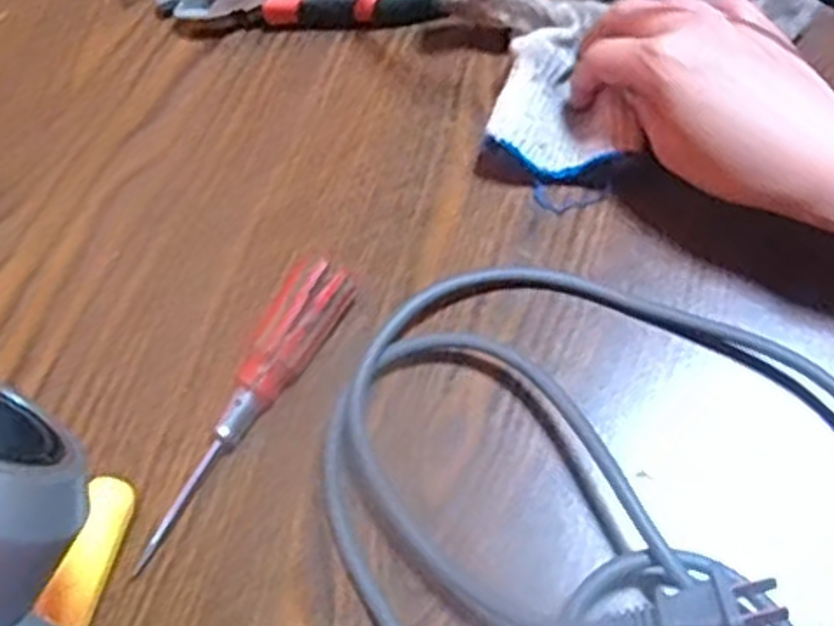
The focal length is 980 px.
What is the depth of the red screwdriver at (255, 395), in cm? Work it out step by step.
Opposite edges: (337, 268), (133, 576)
True size parallel to the image plane ≈ 14.9 cm
Apparent size = √((337 - 133)² + (576 - 268)²) = 369 px
Depth = focal length · true size / apparent size = 980 · 14.9 / 369 = 39.6 cm
